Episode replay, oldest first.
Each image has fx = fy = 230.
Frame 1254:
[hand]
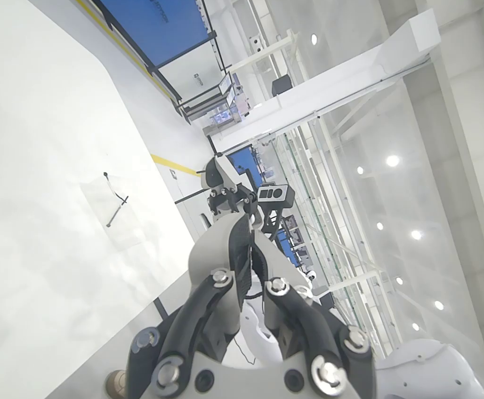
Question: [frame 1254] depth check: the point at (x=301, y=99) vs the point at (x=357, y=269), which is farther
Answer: the point at (x=357, y=269)

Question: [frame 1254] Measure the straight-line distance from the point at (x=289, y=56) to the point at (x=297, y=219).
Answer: 10.7 feet

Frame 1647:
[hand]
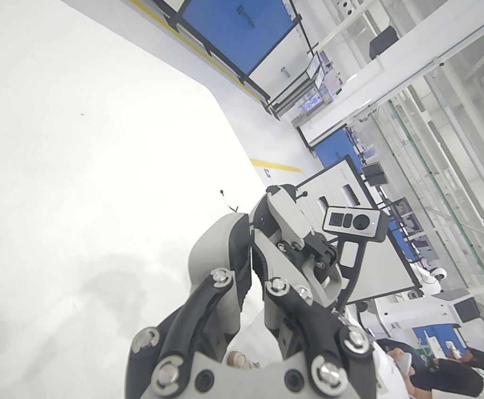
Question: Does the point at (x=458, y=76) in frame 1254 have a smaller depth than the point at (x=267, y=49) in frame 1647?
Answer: yes

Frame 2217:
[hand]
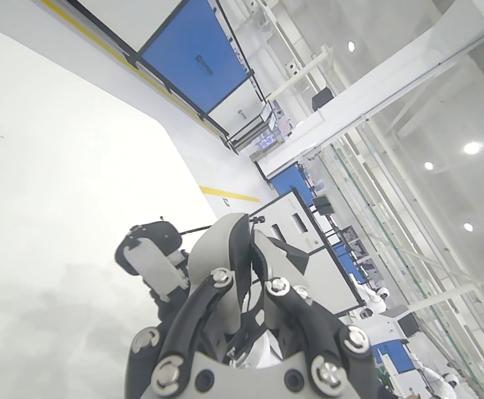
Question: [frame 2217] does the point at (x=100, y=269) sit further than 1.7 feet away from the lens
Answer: no

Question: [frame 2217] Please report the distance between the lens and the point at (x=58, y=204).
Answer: 0.9 feet

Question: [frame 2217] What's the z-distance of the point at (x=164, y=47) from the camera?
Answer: 7.5 feet

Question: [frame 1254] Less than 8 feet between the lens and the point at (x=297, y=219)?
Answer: no

